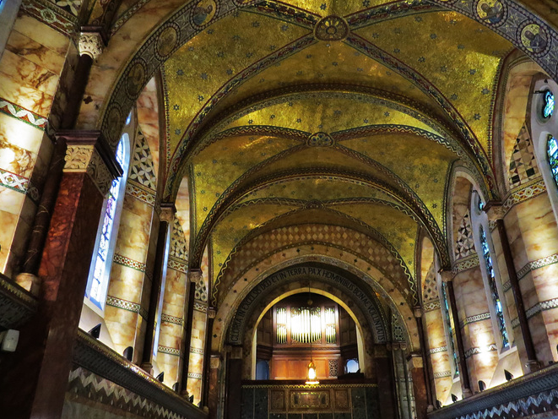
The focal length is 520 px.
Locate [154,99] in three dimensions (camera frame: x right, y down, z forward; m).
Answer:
(-2.49, -2.20, 10.37)

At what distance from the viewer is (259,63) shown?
34.8 ft

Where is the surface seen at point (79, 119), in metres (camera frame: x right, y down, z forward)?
(-2.41, -1.09, 6.30)

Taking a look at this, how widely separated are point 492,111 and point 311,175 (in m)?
5.72

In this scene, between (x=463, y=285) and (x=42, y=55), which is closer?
(x=42, y=55)

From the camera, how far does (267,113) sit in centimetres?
1268

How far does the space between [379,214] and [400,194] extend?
293cm

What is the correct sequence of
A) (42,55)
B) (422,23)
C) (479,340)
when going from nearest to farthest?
(42,55) → (422,23) → (479,340)

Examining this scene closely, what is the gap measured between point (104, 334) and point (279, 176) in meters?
7.90

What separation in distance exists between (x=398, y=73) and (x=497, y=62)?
6.39 ft

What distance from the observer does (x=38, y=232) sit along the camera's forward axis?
17.9 feet

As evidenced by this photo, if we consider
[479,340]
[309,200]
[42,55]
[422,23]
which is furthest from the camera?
[309,200]

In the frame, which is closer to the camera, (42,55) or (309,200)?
(42,55)

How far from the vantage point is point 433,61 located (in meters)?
10.5

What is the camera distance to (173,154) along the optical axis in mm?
10712

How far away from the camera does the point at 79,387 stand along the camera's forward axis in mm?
6223

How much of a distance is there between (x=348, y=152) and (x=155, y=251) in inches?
243

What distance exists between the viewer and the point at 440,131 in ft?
37.5

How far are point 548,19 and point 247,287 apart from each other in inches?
532

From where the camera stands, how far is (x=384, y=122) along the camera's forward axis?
41.8 feet

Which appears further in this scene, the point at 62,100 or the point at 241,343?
the point at 241,343

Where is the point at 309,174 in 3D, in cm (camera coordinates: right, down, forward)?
(89, -102, 1510)

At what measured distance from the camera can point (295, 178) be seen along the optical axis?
49.8 ft
